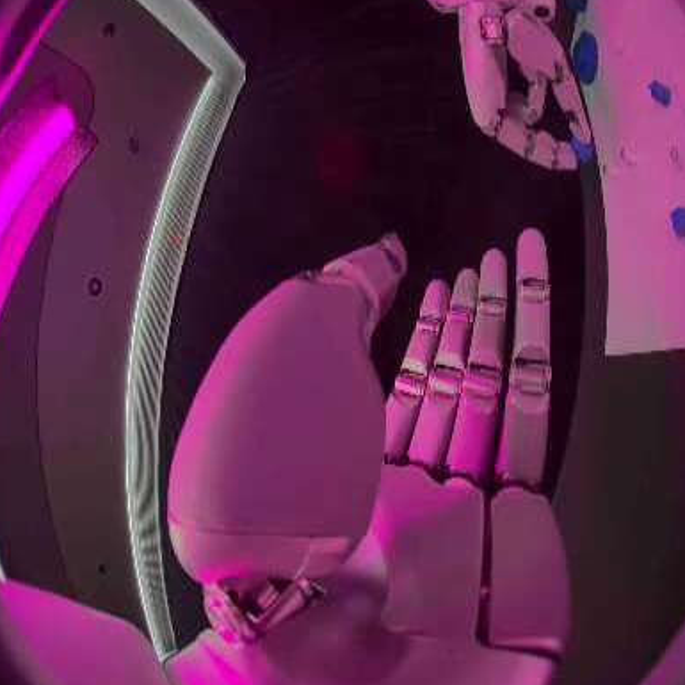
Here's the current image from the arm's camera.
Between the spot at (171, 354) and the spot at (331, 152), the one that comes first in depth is the spot at (331, 152).
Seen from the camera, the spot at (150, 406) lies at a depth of nine hundred sixty-one millimetres.
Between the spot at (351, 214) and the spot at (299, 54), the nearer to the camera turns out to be the spot at (351, 214).
